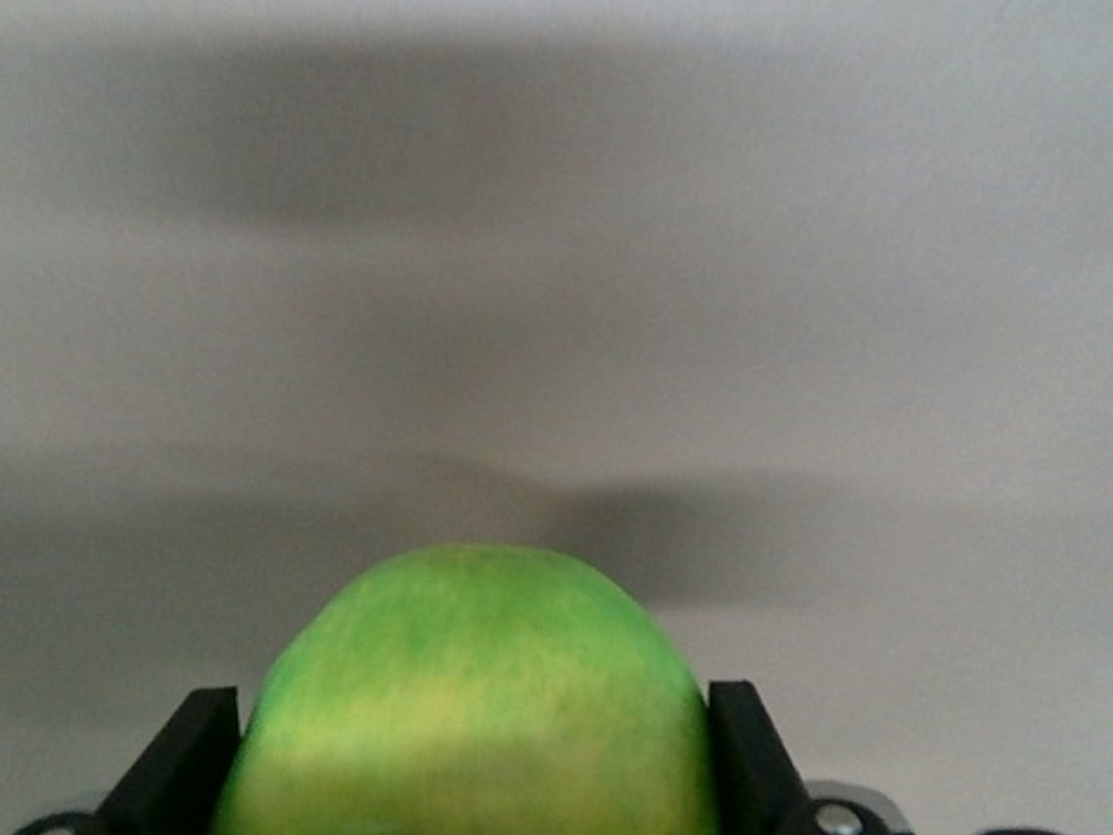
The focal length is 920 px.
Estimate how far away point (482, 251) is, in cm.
17.6
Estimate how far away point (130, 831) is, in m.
0.114
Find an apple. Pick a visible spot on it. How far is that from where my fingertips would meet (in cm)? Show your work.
Where the fingertips would meet: pixel (473, 711), depth ≈ 16.4 cm
Apple: pixel (472, 763), depth ≈ 11.8 cm
Forward = object depth − fingertip depth = 11.8 − 16.4 = -4.6 cm
Right of the fingertips ≈ 0.3 cm
Down from the fingertips ≈ -1.0 cm
Distance = √(forward² + right² + down²) = √((-4.6)² + 0.3² + (-1.0)²) = 4.7 cm
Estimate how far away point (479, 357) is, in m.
0.186
